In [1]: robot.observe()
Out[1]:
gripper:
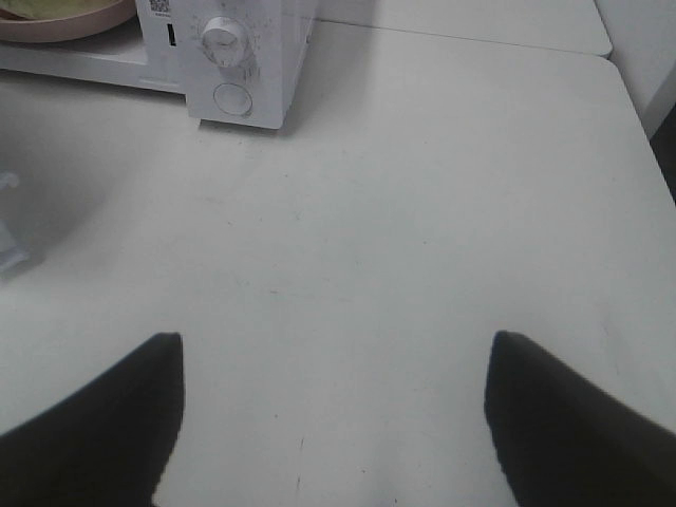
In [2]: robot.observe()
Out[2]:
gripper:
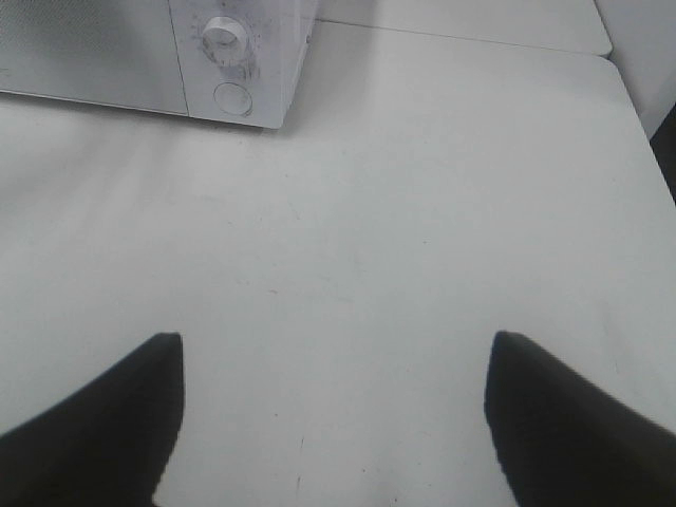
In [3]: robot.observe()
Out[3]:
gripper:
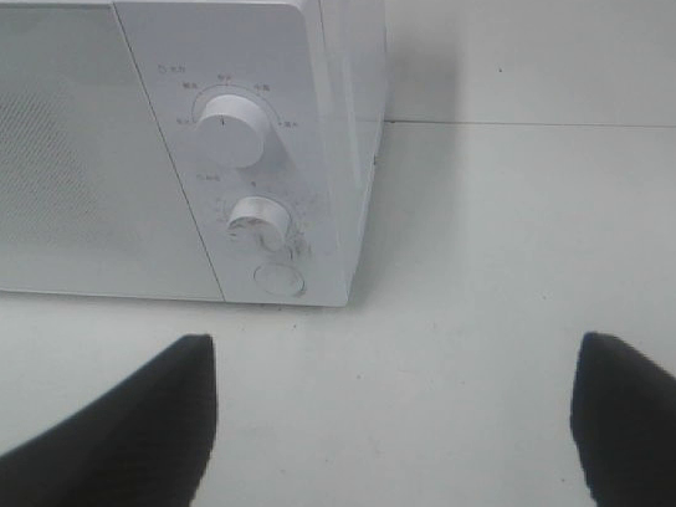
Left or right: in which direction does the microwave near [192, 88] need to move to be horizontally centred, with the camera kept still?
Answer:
Right.
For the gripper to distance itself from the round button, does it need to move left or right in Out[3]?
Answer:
Right.
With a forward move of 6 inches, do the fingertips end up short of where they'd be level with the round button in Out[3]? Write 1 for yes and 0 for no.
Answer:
1
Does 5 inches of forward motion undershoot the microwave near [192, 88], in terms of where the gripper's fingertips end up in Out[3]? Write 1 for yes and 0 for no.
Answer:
1
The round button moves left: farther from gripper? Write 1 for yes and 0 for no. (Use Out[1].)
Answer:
1
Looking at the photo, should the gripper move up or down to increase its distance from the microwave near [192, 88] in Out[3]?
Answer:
Down.
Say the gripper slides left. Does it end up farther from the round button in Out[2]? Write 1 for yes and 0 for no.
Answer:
0
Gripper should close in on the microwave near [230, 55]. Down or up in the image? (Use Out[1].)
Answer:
Up.
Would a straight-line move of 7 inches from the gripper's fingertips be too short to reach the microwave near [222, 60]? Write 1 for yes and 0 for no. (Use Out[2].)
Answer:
1
